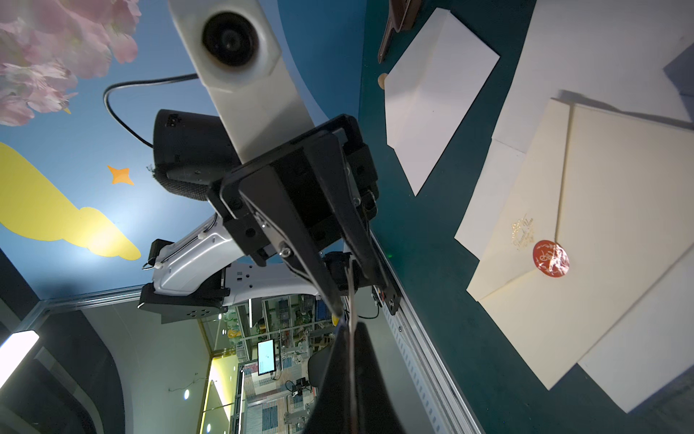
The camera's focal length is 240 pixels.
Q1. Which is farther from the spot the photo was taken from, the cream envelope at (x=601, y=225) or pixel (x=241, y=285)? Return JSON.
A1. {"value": "pixel (x=241, y=285)"}

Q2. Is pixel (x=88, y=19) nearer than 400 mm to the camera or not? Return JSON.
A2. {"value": true}

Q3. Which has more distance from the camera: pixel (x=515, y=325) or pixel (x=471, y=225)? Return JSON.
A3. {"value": "pixel (x=471, y=225)"}

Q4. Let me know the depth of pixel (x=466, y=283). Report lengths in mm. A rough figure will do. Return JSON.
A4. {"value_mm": 319}

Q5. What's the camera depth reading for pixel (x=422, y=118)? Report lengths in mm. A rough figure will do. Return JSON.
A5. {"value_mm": 378}

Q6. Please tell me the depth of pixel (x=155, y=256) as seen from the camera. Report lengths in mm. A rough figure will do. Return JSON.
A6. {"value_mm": 346}

